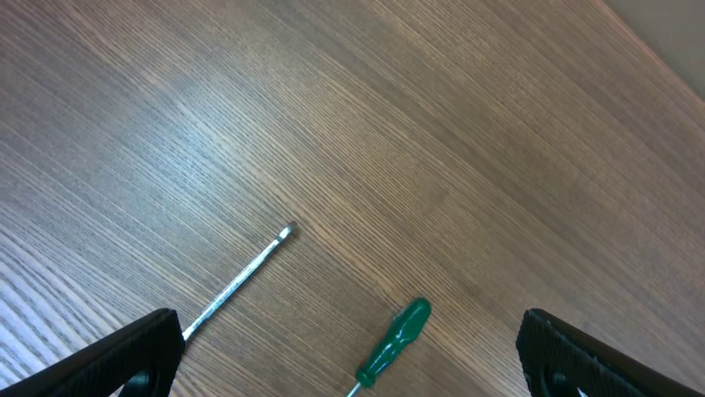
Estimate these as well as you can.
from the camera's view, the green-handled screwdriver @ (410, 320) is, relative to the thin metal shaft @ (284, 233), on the right.
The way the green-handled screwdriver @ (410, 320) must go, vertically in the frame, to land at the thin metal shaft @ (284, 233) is up.
